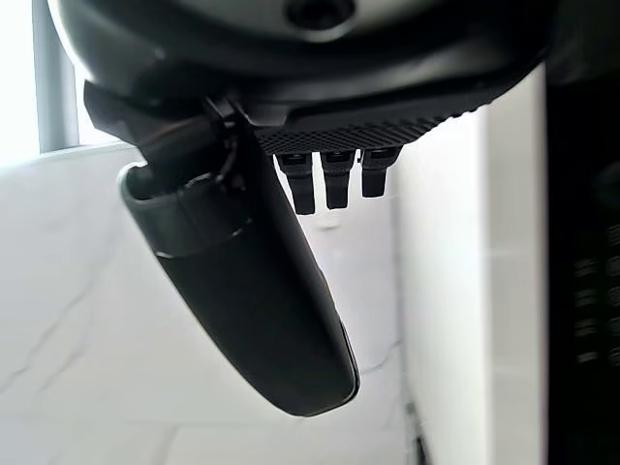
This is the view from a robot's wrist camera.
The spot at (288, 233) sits 65 millimeters from the camera.
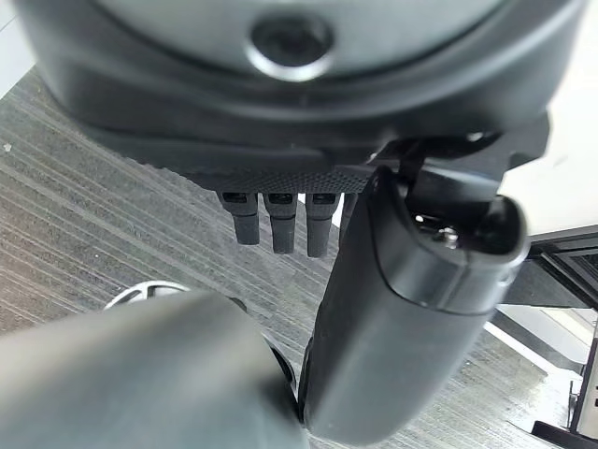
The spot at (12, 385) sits 63 millimeters from the camera.
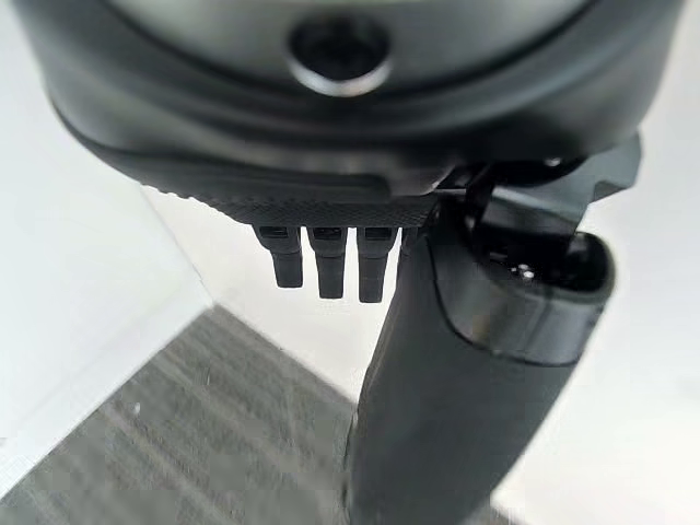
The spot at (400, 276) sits 72 millimeters from the camera.
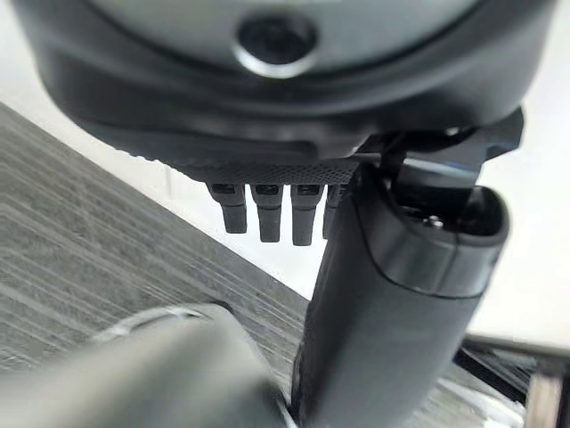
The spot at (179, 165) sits 78 millimeters from the camera.
